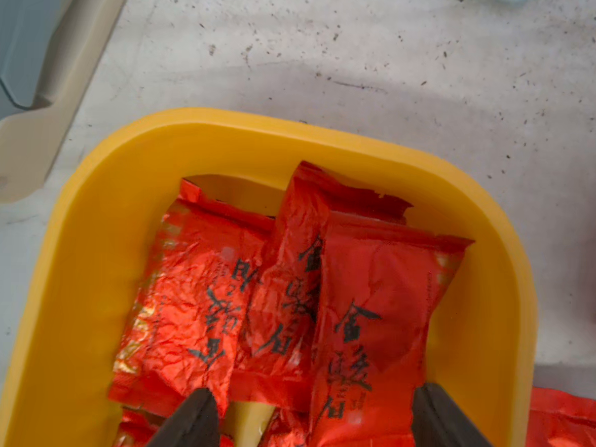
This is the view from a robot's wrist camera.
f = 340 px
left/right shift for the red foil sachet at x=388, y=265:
right by 1.0in
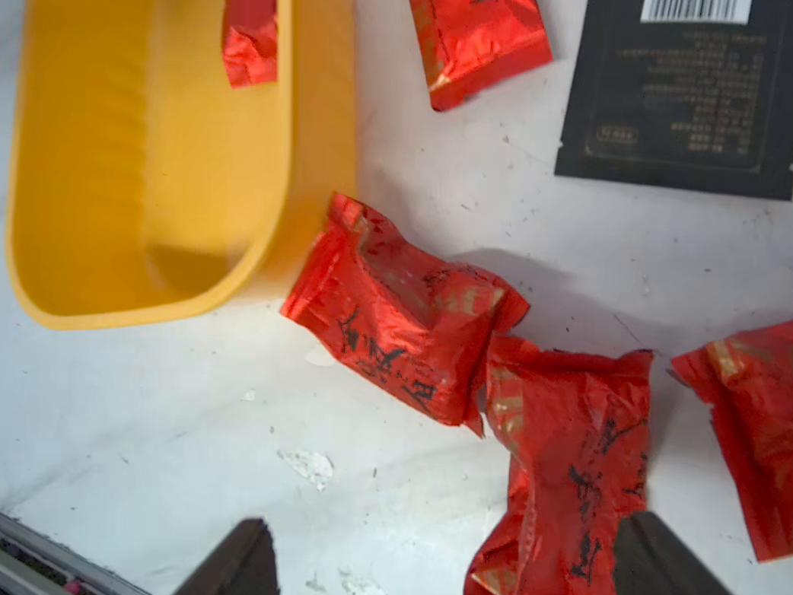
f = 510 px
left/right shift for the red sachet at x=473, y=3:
right by 0.4in
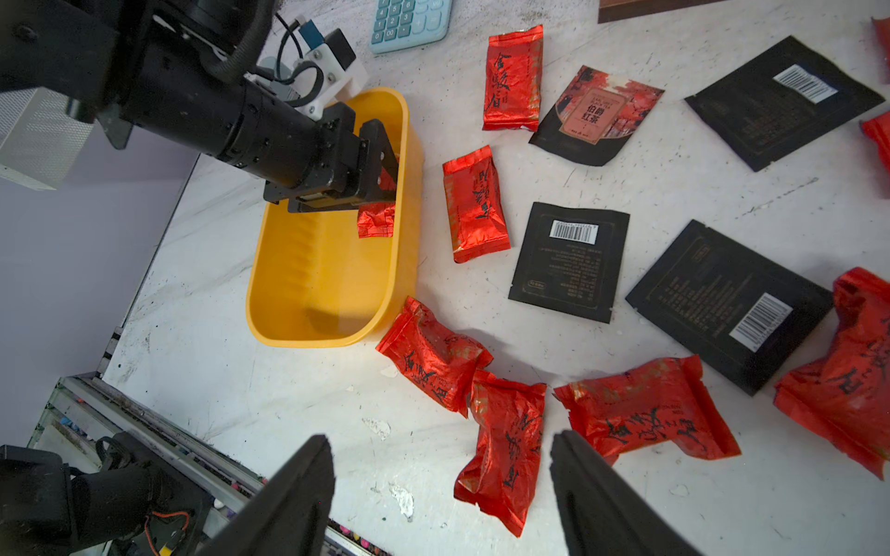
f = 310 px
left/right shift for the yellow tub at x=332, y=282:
left by 4.8in
